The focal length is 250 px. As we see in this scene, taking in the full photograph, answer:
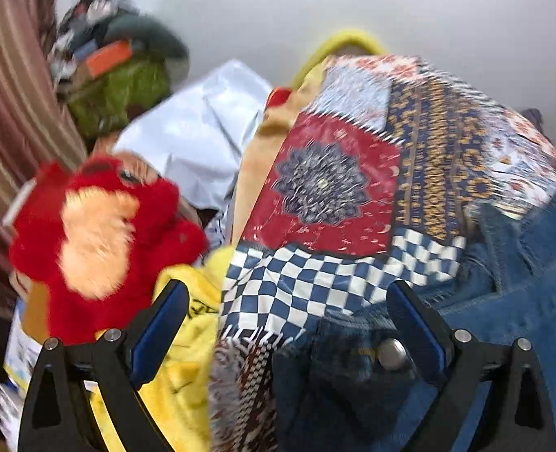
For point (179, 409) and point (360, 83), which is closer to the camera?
point (179, 409)

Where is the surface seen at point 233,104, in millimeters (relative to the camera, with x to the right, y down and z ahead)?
(-106, -282, 530)

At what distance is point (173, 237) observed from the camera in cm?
32.0

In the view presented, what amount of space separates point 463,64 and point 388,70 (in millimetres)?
959

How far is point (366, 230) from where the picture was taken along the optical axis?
0.251 metres

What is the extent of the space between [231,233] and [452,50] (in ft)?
4.323

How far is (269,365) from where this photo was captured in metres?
0.161

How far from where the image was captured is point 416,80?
35.2 cm

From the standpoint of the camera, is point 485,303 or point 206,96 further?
point 206,96

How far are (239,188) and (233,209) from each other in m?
0.027

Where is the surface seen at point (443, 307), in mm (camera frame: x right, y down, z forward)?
(134, 69, 165)

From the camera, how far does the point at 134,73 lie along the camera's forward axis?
899 mm

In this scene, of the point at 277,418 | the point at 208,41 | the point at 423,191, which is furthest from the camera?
the point at 208,41

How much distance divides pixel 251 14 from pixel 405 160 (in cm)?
110.4

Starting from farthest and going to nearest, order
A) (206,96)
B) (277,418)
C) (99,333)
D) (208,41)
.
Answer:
1. (208,41)
2. (206,96)
3. (99,333)
4. (277,418)

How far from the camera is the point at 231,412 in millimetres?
145

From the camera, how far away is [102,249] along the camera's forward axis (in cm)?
24.8

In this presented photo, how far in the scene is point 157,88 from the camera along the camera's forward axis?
3.592 ft

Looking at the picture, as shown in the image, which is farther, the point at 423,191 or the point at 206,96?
the point at 206,96

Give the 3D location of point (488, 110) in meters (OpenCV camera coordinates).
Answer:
(0.431, -0.231, 0.334)

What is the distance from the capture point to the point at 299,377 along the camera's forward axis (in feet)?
0.493

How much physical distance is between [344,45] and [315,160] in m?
0.982

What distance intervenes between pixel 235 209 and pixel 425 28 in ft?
3.992
